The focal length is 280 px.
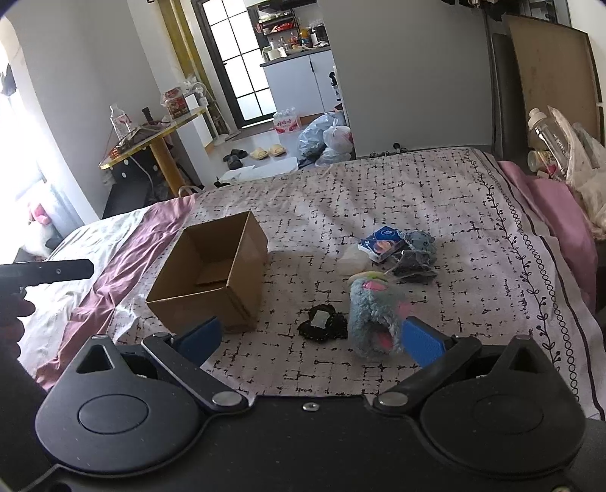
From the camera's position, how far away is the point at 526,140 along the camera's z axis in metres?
0.574

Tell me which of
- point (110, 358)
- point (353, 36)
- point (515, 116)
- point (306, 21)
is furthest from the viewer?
point (306, 21)

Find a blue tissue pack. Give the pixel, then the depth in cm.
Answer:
[383, 244], 46.0 cm

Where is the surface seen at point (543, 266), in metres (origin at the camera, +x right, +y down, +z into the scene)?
(0.359, 0.025, 0.327)

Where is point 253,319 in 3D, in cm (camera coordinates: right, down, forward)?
(-8.4, 10.1, 39.9)

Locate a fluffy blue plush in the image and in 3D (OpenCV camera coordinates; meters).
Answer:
[373, 318], at (0.070, 0.075, 0.304)

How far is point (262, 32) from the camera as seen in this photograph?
2.390 meters

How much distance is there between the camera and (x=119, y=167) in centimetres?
140.6

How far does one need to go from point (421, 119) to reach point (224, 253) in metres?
1.453

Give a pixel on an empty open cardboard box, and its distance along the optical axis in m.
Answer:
(212, 276), 0.536 m

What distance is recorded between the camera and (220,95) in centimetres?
296.7

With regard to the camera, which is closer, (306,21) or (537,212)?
(537,212)

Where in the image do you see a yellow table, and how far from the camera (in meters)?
(153, 140), 0.880 meters

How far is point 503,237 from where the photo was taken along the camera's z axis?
41.7 centimetres

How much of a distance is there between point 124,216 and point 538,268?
1.346 metres

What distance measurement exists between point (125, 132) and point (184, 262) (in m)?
0.931

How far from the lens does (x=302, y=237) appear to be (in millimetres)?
577

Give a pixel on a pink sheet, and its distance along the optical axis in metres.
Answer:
(549, 204), 0.431 metres

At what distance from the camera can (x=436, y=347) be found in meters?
0.094

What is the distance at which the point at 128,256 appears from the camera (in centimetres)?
75.3

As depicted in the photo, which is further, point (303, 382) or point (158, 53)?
point (158, 53)

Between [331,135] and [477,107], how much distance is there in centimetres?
93.3
